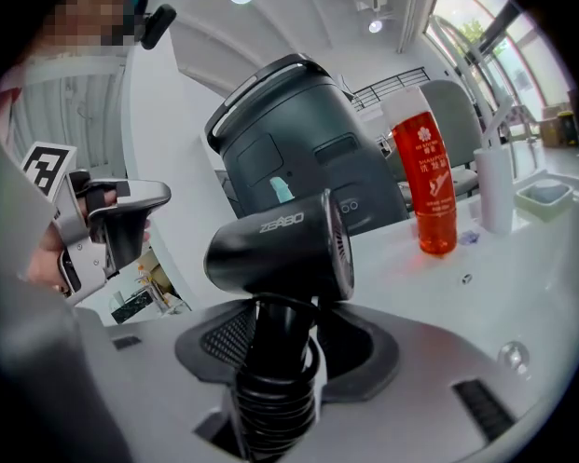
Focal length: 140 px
Q1. I want to know how far the point at x=227, y=288 is from the camera.
A1. 4.1 inches

Q2. Estimate the camera's range to the point at x=222, y=203.
A2. 16.5 inches

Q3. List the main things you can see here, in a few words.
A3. Hair dryer, red bottle, white cup, large dark grey container, another gripper

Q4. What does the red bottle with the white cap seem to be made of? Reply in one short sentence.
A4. It seems to be made of plastic.

Q5. How far away does the hair dryer at x=278, y=243 sit from the point where this was shot?
A5. 3.3 inches

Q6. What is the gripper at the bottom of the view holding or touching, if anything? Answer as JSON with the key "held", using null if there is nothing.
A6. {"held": "black hair dryer"}

Q7. The point at x=344, y=163 is how far from the camera?
A7. 13.3 inches

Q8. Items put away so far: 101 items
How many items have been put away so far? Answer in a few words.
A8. 101 items

